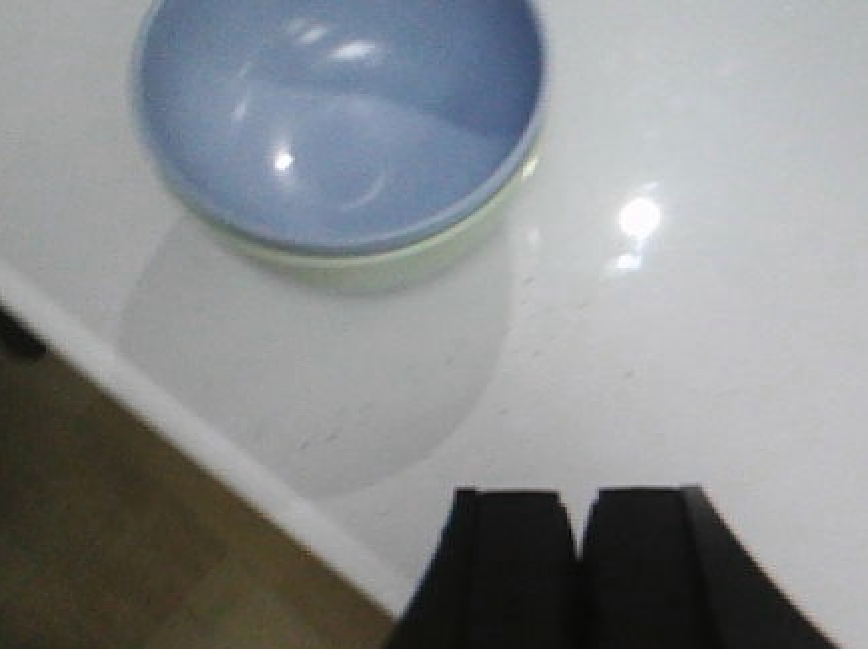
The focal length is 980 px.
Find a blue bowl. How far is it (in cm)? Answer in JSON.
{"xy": [341, 61], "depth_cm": 38.3}
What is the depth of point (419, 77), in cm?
38.5
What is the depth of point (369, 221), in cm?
36.5
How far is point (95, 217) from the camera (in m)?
0.379
